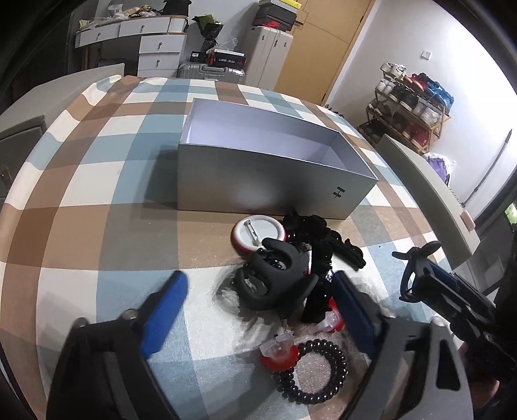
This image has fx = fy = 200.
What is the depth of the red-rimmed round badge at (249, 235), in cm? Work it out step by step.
Real span ≈ 4.4 cm
Endpoints: (231, 243), (279, 222)
Apparent span = √((279 - 231)² + (243 - 222)²) = 52 px
Distance from the camera = focal length × real span / apparent span = 200 × 4.4 / 52 = 16.9 cm
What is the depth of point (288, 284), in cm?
11.0
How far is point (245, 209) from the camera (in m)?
0.173
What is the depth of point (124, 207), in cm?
14.1
